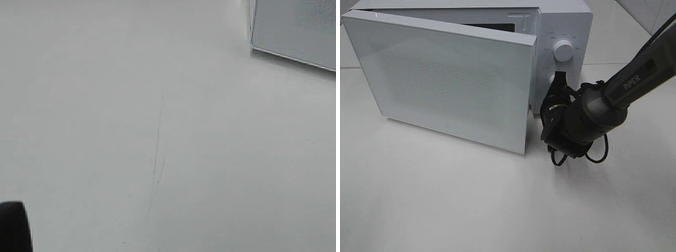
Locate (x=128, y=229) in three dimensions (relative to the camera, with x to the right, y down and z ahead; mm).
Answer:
(-27, 71, 415)

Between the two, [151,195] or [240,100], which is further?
[240,100]

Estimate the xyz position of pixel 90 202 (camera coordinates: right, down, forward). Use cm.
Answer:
(-5.4, 5.4, 43.2)

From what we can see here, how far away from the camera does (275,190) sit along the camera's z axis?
1.433 ft

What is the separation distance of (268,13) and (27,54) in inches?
8.74

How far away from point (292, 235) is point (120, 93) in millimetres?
199

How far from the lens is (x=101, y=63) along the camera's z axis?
0.55m

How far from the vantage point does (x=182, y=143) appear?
47.4 cm

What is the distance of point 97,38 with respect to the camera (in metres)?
0.58

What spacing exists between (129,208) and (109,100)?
0.391 ft

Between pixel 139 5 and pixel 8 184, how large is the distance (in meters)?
0.25

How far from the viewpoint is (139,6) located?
61.9 centimetres

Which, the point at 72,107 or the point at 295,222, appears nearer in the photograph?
the point at 295,222

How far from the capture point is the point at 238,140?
476mm

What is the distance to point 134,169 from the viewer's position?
455 millimetres

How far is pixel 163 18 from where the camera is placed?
1.981ft

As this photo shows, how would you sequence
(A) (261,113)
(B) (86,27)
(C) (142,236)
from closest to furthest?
(C) (142,236), (A) (261,113), (B) (86,27)

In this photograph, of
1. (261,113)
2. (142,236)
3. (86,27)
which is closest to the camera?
(142,236)

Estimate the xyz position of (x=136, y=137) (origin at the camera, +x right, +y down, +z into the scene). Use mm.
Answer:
(-25, 9, 480)

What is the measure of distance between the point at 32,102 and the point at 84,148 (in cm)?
7.3

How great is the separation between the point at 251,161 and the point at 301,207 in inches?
2.20

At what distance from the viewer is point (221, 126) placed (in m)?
0.49
